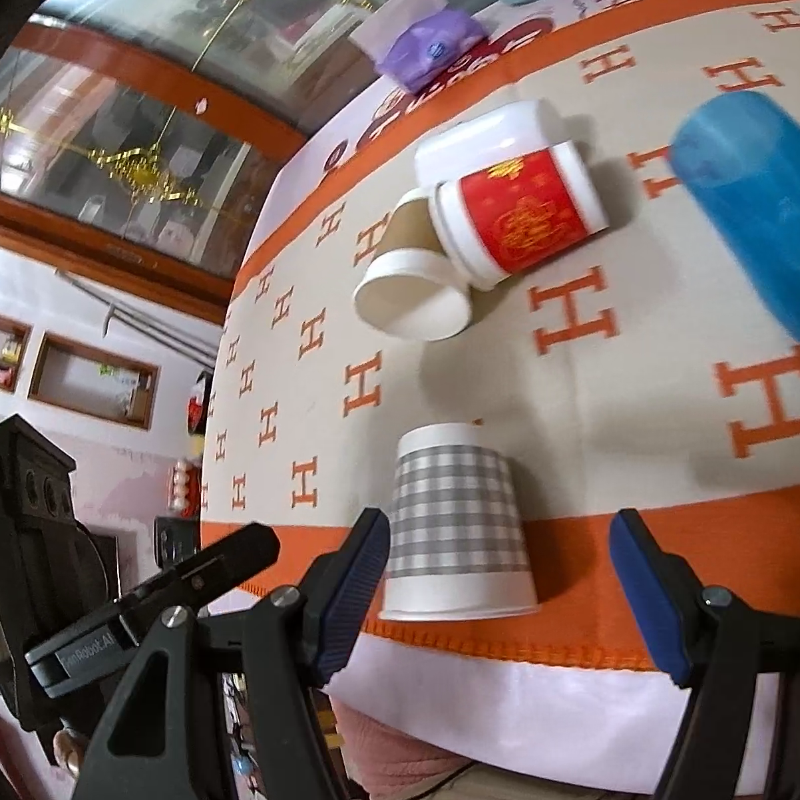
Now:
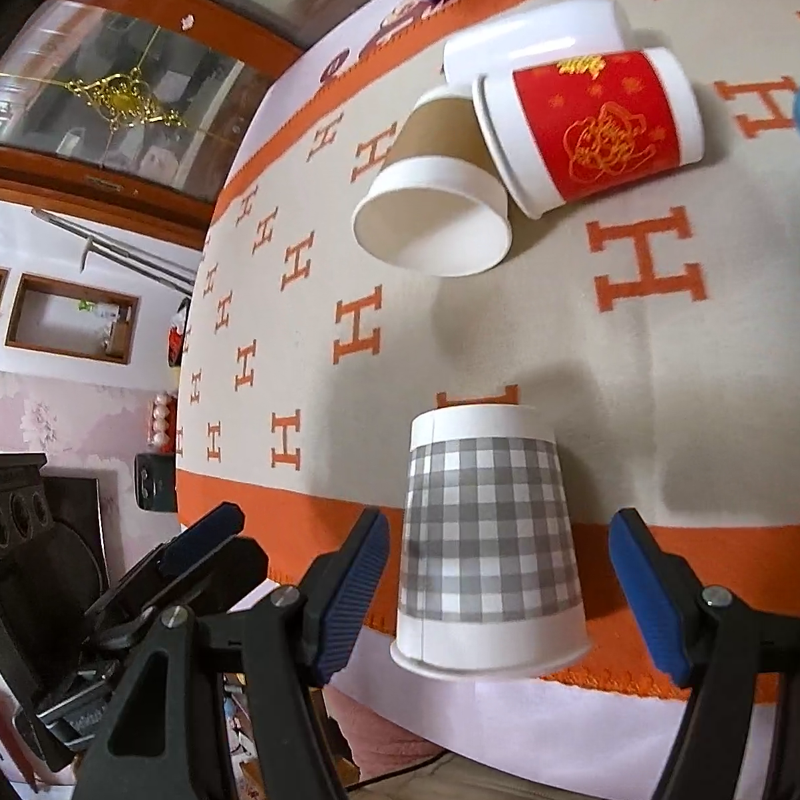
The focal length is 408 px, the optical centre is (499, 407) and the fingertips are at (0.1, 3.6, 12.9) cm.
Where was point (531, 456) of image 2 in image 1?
[480, 459]
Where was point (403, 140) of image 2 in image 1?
[389, 234]
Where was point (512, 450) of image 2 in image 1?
[466, 454]
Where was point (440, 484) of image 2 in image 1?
[415, 479]
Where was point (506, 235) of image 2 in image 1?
[468, 306]
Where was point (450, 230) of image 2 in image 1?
[427, 305]
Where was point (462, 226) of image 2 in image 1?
[435, 302]
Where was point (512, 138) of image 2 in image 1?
[460, 233]
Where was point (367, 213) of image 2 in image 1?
[364, 294]
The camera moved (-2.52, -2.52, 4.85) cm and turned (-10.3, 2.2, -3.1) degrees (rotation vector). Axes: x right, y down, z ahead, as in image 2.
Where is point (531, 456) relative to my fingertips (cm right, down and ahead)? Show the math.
Same point in image 1: (480, 459)
Lens distortion: small
Without the rotation = (480, 459) rotated by (10.3, -2.2, 3.1) degrees = (464, 384)
Disparity in y = 384 - 456 = -72 px
Pixels from centre = 384 - 407 = -23 px
Depth = (focal length * move down - pixels from centre * move ahead) / disparity = (408 * (-2.52) - (-23) * 4.85) / (-72) = (-1028.16 - (-111.55)) / (-72) = -916.61 / (-72) = 12.7 cm
Right of the camera = (x - centre x) * depth / focal length = (531 - 499) * 12.7 / 408 = 1.0 cm
Down from the camera = (y - centre y) * depth / focal length = (456 - 407) * 12.7 / 408 = 1.5 cm
Offset = (right, down, depth) - fingertips = (1.0, 1.5, 12.7) - (0.1, 3.6, 12.9) = (0.9, -2.1, -0.2) cm
Between the fingers? no
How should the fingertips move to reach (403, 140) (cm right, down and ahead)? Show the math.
Same point in image 1: (389, 234)
Lens distortion: too large to triangulate
Depth by eye ≈ 14.8 cm
Right of the camera ≈ -4.2 cm
Down from the camera ≈ -11.7 cm
Offset = (right, down, depth) - fingertips = (-4.2, -11.7, 14.8) - (0.1, 3.6, 12.9) = (-4.3, -15.3, 1.9) cm
Between the fingers? no
